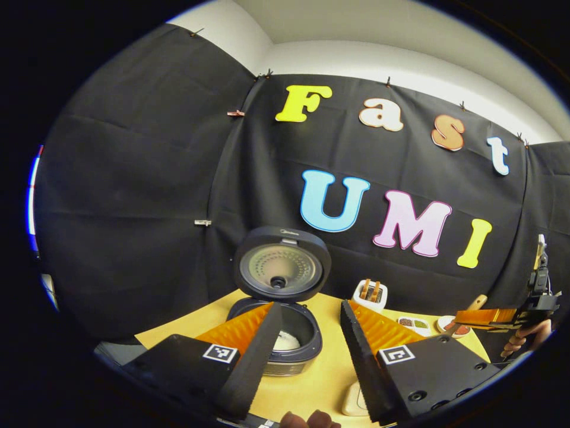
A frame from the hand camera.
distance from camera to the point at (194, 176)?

About 35.3 in

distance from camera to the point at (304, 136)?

About 36.8 in

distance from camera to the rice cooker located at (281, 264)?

About 17.6 in

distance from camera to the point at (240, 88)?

About 37.7 in

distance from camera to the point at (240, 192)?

About 41.3 in

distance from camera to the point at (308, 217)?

About 36.7 in

